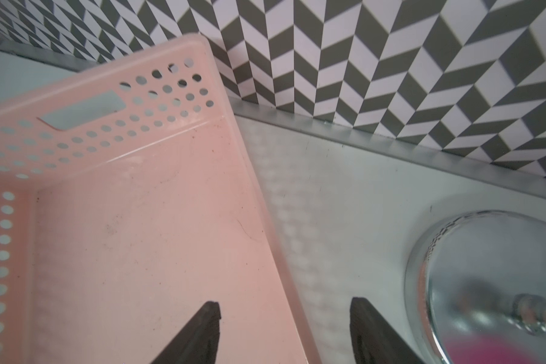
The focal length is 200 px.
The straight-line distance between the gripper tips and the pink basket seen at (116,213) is 21.0 centimeters.
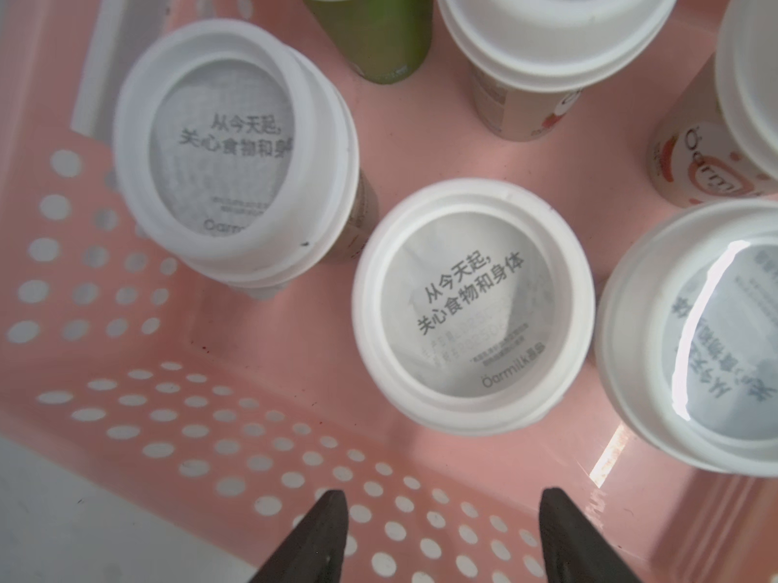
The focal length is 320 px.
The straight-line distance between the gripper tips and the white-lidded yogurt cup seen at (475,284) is 5.9 centimeters.
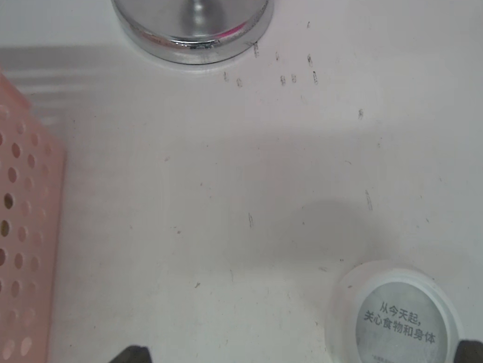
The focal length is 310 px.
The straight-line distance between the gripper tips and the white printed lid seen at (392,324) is 10.0 centimeters.
